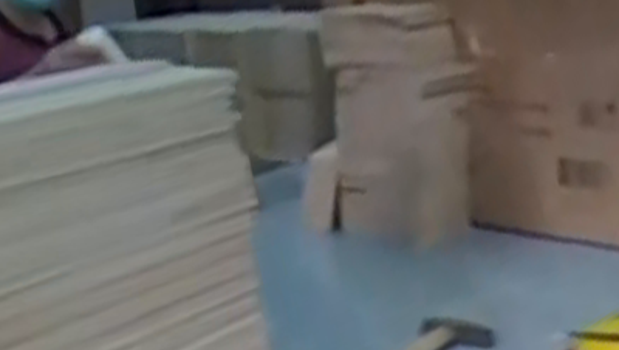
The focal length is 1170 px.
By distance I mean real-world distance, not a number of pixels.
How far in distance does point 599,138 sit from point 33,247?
81.8 cm

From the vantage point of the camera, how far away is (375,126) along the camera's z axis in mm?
1491

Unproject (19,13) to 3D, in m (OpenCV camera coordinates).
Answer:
(-0.478, -0.266, 1.928)

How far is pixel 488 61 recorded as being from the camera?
1.48m

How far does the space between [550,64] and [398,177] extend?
9.34 inches

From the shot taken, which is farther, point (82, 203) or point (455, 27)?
point (455, 27)

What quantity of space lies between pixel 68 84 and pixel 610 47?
0.76 metres

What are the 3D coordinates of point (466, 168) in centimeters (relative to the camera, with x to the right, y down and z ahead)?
(20.3, -0.9, 150.6)

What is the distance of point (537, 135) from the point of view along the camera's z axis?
1.48 meters

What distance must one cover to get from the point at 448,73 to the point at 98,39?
1.459 ft

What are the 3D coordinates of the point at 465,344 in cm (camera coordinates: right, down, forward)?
(15.1, 16.5, 113.1)

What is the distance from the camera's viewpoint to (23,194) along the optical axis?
712mm

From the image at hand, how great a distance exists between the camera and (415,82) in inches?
58.57

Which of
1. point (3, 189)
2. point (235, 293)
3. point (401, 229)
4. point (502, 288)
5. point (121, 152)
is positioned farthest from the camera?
point (401, 229)

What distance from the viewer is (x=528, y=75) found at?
148.3cm

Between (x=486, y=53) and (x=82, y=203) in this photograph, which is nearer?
(x=82, y=203)

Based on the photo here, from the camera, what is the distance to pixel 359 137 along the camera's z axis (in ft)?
4.90

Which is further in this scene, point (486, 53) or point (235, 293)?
point (486, 53)

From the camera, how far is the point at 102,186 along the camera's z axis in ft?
2.53

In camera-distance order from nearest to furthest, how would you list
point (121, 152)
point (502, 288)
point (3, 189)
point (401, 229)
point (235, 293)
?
1. point (3, 189)
2. point (121, 152)
3. point (235, 293)
4. point (502, 288)
5. point (401, 229)

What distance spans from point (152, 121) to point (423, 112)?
2.403 feet

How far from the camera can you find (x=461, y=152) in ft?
4.93

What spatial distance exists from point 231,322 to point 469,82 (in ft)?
2.28
